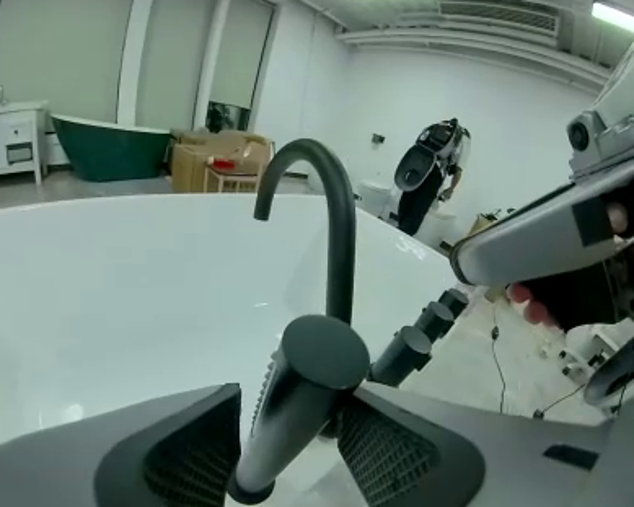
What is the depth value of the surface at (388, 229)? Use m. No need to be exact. 1.01
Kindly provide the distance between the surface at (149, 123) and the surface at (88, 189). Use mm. 1327
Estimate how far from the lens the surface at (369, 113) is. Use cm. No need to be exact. 364
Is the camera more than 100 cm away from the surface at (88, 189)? Yes.
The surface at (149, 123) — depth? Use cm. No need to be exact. 249
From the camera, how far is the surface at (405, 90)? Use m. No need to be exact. 3.17
